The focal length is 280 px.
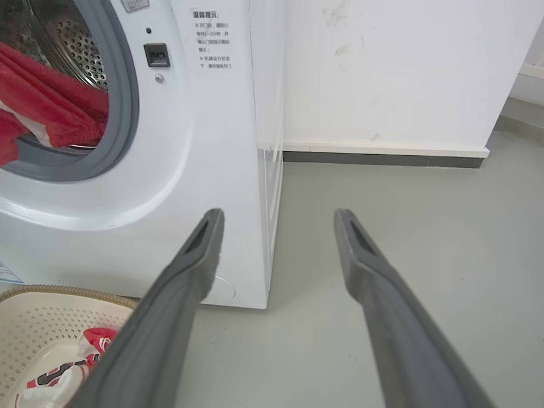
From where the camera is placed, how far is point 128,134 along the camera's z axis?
1.127ft

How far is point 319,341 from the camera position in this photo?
0.52 m

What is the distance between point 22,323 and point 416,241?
0.84 meters

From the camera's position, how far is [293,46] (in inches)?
30.27

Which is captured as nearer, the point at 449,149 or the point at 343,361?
the point at 343,361

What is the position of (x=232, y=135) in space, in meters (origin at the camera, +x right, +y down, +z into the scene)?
(-0.044, -0.075, 0.307)

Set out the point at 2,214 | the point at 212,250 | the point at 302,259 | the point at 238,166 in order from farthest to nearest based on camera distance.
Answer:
the point at 302,259, the point at 2,214, the point at 238,166, the point at 212,250

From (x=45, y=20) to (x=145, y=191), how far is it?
0.52 metres

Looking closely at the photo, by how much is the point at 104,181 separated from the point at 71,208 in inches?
3.82

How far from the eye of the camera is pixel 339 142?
93.1cm

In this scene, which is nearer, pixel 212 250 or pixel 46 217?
pixel 212 250

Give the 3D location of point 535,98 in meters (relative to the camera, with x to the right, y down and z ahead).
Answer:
(1.188, -0.477, 1.195)

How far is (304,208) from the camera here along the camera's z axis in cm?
81.6

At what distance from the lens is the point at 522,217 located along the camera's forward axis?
0.75 m

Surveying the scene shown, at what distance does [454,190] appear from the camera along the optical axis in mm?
852

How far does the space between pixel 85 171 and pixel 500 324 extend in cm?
77.4

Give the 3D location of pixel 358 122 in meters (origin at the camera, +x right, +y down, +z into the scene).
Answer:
(0.275, -0.261, 0.881)

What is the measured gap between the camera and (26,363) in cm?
48.5

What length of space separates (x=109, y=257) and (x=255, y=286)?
258 millimetres

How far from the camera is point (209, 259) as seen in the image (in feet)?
0.30

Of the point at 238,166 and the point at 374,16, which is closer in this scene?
the point at 238,166

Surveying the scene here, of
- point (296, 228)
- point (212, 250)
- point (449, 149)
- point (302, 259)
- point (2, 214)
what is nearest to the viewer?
point (212, 250)

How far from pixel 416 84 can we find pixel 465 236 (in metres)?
0.45
